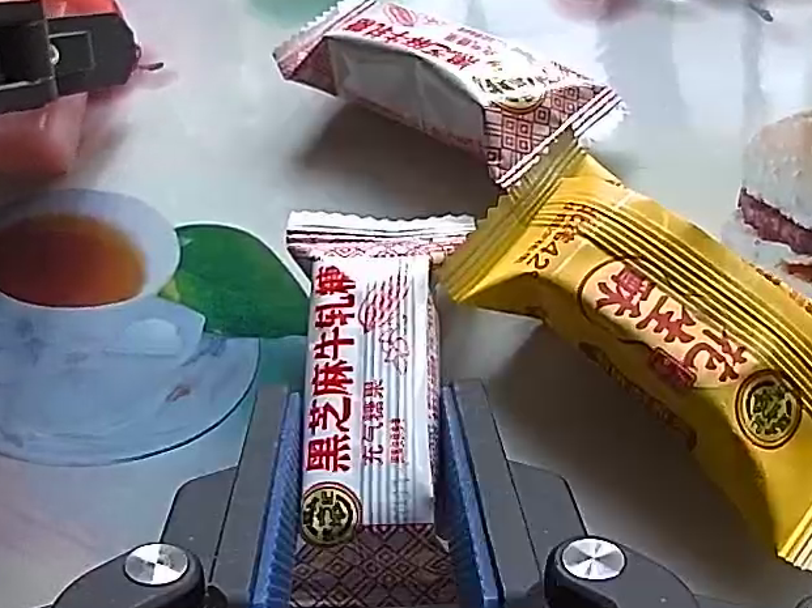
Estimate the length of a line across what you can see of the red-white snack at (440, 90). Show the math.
Physical size ≈ 2.4 cm
Endpoints: (421, 130), (470, 29)
Apparent size = √((470 - 421)² + (130 - 29)²) = 112 px
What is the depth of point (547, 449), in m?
0.12
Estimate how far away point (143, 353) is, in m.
0.15
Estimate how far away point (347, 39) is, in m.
0.17
